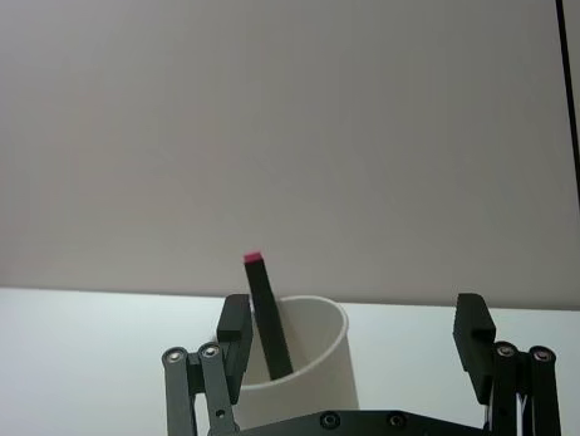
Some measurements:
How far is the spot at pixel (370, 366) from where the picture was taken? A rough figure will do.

17 in

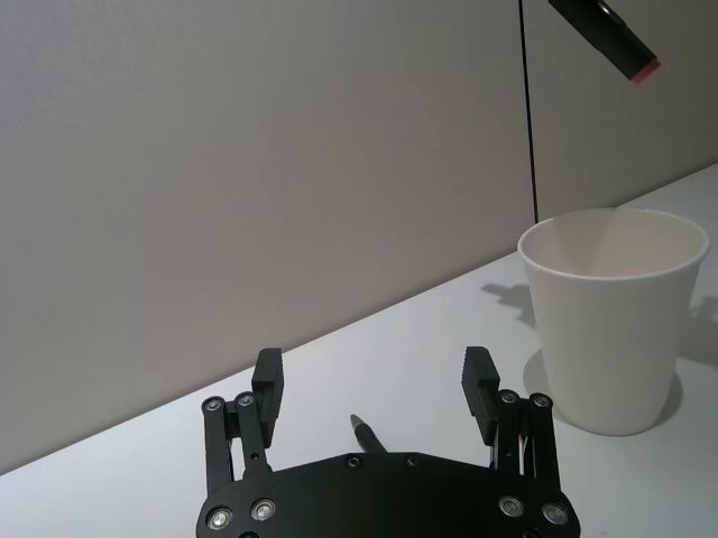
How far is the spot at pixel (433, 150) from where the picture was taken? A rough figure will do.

16 in

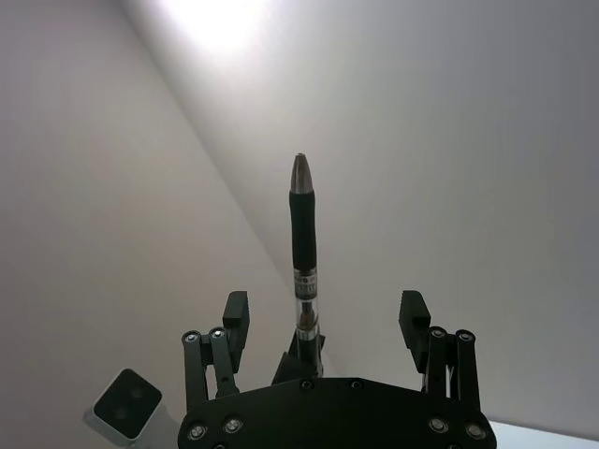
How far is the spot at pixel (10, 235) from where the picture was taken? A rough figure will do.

23 in

